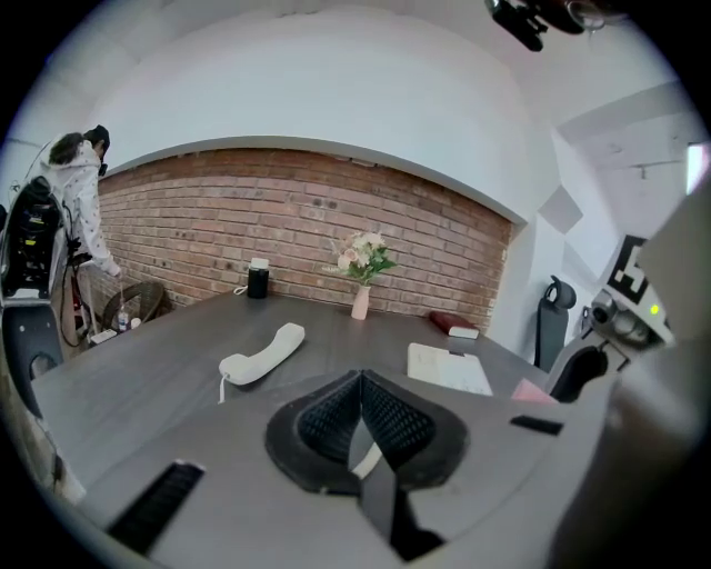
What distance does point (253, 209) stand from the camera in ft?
2.236

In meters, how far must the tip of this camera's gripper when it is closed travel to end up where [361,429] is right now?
0.170

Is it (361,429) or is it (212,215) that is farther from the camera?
(212,215)

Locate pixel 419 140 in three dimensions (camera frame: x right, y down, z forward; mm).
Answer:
(267, -632, 570)

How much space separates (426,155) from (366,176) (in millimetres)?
287

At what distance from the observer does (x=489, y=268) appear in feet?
2.797

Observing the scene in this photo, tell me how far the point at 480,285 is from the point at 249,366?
3.631 ft

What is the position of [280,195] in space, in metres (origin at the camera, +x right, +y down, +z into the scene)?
(-0.360, -0.423, 0.685)

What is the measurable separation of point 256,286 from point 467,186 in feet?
3.369

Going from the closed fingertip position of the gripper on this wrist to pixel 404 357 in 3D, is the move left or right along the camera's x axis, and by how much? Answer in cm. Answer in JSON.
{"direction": "right", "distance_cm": 11.8}

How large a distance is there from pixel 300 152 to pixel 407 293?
2.863 feet

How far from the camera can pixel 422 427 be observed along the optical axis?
0.054 metres

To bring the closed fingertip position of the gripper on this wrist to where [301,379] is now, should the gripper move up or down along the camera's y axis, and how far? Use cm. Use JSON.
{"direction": "down", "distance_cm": 11.5}

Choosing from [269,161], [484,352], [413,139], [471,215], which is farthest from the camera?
[471,215]

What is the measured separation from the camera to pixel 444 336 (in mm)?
627

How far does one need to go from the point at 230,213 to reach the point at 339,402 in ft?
3.115

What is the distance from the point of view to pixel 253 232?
0.699m

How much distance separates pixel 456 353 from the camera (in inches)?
12.66

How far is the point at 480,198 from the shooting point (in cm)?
69.0

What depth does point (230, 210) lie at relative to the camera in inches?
26.27

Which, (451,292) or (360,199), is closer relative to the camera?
(360,199)

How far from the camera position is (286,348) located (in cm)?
32.0

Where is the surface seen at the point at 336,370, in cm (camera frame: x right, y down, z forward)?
(-4.4, 17.3, 31.8)

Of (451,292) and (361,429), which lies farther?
(451,292)

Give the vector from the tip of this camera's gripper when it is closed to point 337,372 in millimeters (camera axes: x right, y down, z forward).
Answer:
(-49, 122, 203)

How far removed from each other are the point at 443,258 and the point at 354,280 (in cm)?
47.7

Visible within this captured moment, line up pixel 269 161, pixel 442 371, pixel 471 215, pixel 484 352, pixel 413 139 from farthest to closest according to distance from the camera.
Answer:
pixel 471 215 > pixel 269 161 > pixel 413 139 > pixel 484 352 > pixel 442 371
